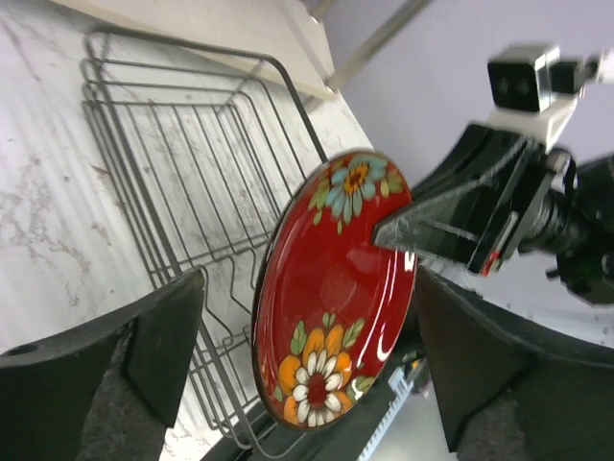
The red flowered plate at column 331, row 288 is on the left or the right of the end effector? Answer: right
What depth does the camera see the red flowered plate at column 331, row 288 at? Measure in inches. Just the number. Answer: 9
